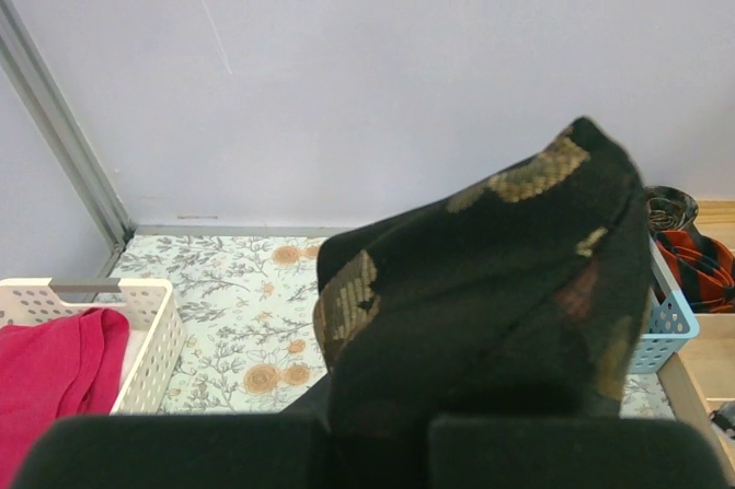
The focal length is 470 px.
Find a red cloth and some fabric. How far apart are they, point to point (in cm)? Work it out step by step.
Red cloth: at (39, 376), depth ≈ 46.7 cm
Fabric: at (701, 262), depth ≈ 59.0 cm
Offset across the image ≈ 75.1 cm
Depth offset = 59.0 - 46.7 = 12.3 cm
Straight-line distance = sqrt(offset across the image^2 + depth offset^2) = sqrt(75.1^2 + 12.3^2) = 76.1 cm
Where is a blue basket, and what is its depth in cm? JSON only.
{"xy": [672, 322], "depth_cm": 51.0}
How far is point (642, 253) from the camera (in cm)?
6.7
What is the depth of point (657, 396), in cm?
52.1
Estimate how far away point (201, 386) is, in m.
0.524
